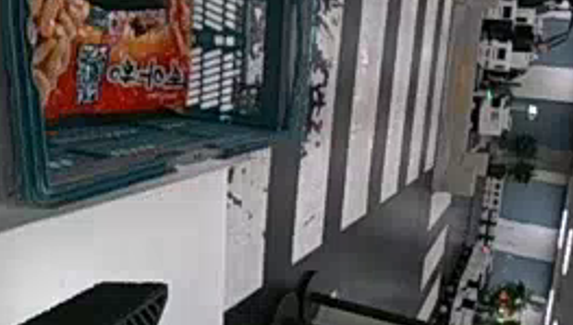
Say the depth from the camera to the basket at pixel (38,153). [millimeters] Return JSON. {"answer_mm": 256}
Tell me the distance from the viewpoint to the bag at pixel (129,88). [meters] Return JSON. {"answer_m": 0.459}
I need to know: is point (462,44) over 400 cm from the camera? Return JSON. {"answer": true}
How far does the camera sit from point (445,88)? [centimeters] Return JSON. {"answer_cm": 631.2}
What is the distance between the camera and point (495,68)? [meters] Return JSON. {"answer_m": 8.586}
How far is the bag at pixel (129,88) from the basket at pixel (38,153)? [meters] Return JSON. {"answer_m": 0.214}
